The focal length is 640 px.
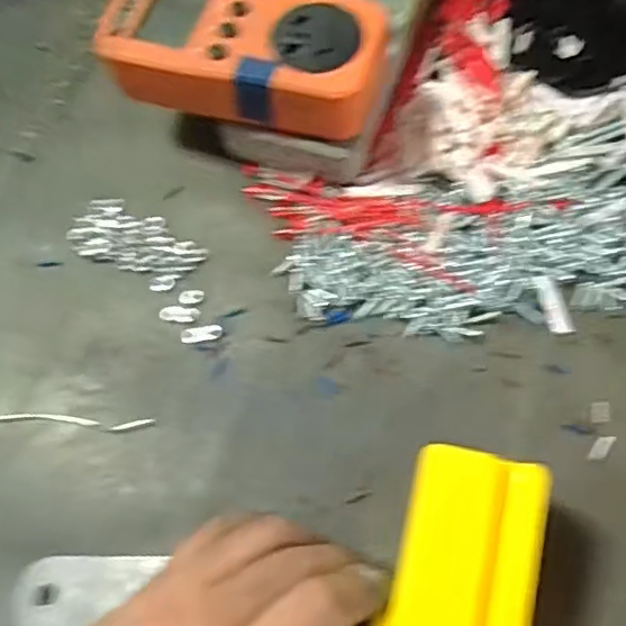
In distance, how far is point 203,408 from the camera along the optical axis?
0.967 ft

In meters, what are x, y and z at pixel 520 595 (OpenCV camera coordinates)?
(0.068, 0.092, 0.202)

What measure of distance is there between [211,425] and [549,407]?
15.2cm

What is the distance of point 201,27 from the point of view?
30.7 cm

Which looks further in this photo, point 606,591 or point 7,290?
point 7,290

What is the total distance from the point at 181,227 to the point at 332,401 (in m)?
0.12

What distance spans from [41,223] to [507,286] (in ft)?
0.81

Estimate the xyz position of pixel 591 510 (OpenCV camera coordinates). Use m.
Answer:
(0.115, 0.082, 0.254)

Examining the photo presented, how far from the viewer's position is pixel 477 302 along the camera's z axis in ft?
0.98

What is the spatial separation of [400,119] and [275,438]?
0.596 ft

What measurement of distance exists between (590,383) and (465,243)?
3.52 inches

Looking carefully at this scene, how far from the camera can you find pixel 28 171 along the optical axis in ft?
1.21

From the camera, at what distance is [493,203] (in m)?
0.32

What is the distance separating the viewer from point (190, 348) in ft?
1.01

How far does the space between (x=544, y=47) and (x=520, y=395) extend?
0.22 meters

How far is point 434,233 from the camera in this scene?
0.32 m

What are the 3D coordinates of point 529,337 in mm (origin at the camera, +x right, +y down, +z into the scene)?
(102, 12, 292)

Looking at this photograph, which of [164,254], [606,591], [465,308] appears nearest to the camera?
[606,591]

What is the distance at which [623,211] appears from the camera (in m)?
0.31

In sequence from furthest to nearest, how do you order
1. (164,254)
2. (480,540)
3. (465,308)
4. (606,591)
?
(164,254) → (465,308) → (606,591) → (480,540)

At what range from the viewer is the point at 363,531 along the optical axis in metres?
0.26

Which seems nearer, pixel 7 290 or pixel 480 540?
pixel 480 540
